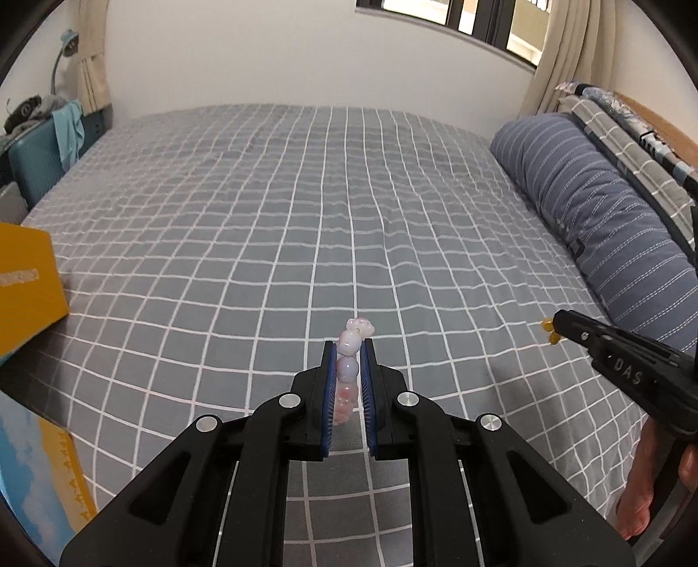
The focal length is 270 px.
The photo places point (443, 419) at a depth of 6.4 centimeters.
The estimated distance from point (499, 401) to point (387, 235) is 28.0 centimeters.
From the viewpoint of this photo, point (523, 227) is 51.0 centimeters away.
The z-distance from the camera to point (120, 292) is 25.0 centimeters.
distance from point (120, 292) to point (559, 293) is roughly 67.8 centimeters
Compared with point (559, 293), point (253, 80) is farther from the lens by 29.1 centimeters.
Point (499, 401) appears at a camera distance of 22.5 centimeters.
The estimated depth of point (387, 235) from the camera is 40.1 centimeters.
